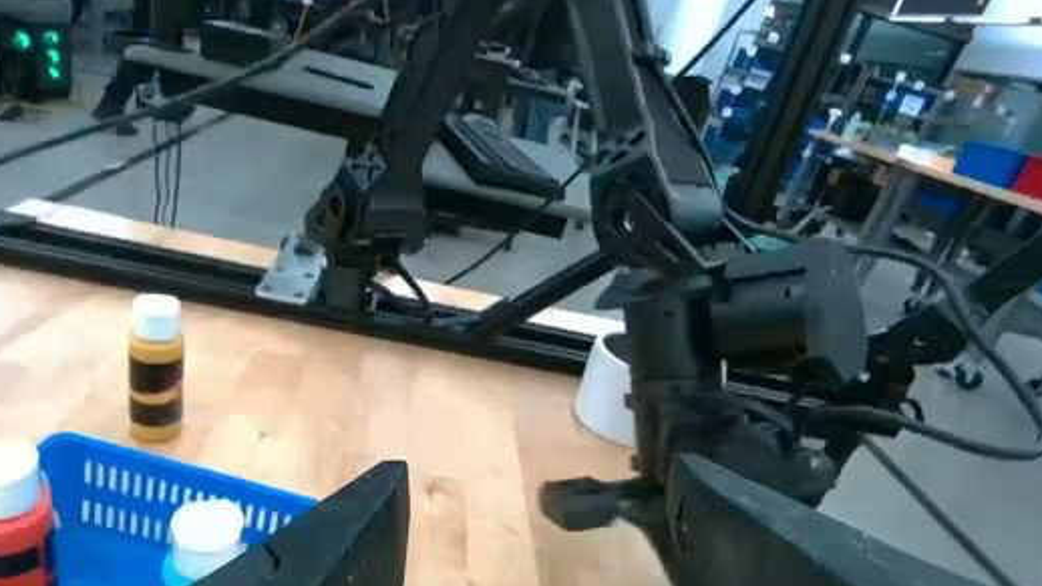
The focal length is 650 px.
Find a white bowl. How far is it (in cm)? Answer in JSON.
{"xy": [602, 389], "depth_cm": 58.9}
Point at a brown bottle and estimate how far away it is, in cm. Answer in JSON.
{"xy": [155, 367], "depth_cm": 41.9}
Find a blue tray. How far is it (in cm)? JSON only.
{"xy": [91, 508], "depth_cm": 36.4}
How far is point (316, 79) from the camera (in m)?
1.11
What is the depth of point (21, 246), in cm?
61.0
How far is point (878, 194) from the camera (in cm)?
458.1
